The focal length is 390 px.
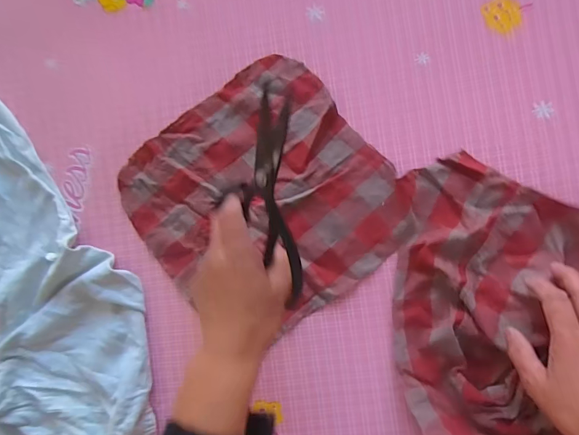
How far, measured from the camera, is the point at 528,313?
39.4cm

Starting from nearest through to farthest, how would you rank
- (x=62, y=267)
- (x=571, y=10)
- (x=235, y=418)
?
(x=235, y=418)
(x=62, y=267)
(x=571, y=10)

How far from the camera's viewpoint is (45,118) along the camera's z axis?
49.1cm

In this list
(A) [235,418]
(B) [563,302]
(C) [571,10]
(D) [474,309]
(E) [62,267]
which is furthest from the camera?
(C) [571,10]

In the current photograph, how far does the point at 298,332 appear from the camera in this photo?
44.5cm

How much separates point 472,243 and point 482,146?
0.740 feet

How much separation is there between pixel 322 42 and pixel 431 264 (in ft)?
0.925

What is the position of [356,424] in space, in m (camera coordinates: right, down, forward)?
(0.075, 0.231, 0.436)

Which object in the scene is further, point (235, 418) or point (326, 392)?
point (326, 392)

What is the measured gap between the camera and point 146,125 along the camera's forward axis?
0.473m

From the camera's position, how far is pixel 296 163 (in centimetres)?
44.9

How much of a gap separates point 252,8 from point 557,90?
445 millimetres

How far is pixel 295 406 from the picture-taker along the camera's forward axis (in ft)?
1.458

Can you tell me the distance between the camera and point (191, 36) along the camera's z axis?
18.45 inches

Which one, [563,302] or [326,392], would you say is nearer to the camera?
[563,302]

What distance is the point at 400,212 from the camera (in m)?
0.425

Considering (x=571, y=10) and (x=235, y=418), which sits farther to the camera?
(x=571, y=10)

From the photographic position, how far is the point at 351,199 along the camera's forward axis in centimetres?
43.4

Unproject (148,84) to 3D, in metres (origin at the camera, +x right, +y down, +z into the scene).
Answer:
(-0.171, -0.161, 0.473)

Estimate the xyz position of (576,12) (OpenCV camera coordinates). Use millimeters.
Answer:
(415, -296, 563)

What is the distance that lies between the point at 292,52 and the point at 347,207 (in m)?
0.195

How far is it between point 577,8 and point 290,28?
43.5cm

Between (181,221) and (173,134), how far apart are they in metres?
0.105
